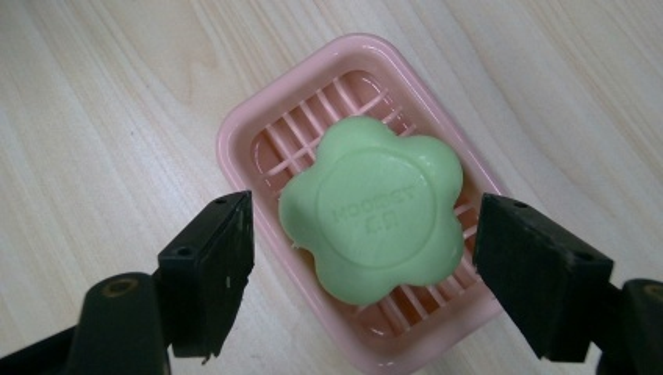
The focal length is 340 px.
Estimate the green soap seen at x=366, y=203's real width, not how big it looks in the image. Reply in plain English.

57 millimetres

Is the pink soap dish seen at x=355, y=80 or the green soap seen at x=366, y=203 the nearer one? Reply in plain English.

The green soap is in front.

